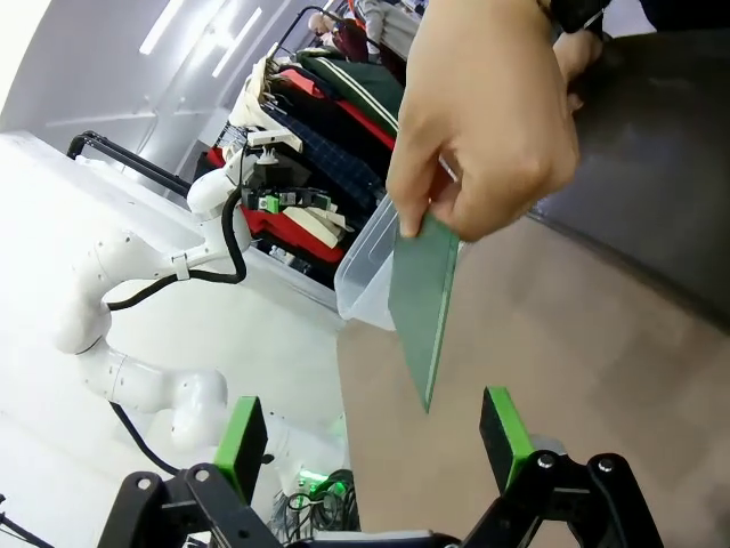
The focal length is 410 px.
<question>Give me the depth of point <153, 50>. Measure in metres.</question>
<answer>2.59 m or so.</answer>
<question>Give the 3D distance separating point <634, 281> and point <186, 419>. Measure in metres.</question>
<answer>Straight line: 0.79 m.</answer>
<question>Depth reading at point <323, 303>, in metres?</question>
<answer>2.17 m or so.</answer>
